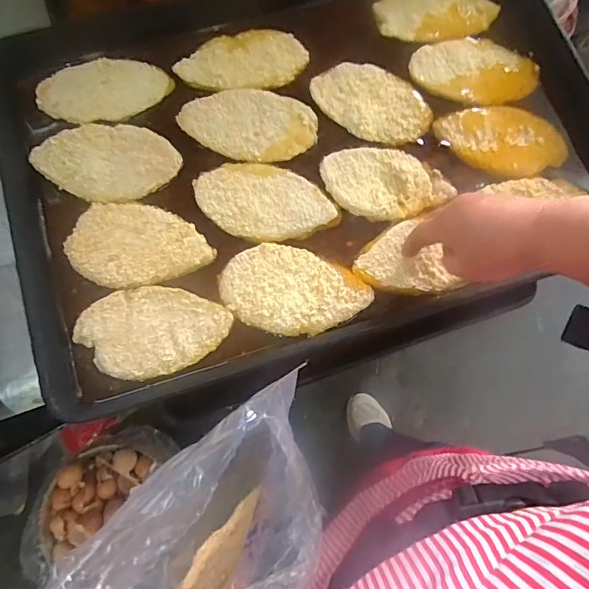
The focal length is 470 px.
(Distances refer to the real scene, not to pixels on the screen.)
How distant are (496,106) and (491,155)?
0.064 m

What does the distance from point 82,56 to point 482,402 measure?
1169 millimetres

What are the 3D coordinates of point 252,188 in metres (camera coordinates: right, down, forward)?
(-0.043, -0.109, 0.488)

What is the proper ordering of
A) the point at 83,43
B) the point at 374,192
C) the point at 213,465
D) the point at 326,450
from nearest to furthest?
1. the point at 213,465
2. the point at 374,192
3. the point at 83,43
4. the point at 326,450

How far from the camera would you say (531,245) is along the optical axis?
330 mm

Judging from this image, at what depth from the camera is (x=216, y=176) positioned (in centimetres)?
49.5

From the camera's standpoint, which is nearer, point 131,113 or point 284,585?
point 284,585

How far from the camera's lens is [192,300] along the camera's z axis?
46.3 centimetres

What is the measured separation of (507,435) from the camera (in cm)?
122.3

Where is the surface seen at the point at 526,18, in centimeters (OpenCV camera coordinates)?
(26.6, -31.6, 54.2)

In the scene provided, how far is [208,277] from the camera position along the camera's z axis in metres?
0.473

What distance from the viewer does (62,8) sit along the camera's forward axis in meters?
0.586

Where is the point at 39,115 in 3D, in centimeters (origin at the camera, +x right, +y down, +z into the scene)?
(-27.4, -19.3, 51.0)

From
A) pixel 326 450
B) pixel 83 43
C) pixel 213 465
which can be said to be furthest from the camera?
pixel 326 450

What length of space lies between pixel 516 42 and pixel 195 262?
0.459 metres

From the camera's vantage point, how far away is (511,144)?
51.5 centimetres

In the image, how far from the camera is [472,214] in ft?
1.203

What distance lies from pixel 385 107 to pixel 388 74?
45 mm

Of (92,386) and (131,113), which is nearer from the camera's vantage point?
(92,386)

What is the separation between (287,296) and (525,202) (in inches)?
8.69

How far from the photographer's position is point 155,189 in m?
0.494

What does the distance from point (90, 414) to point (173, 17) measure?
449 millimetres
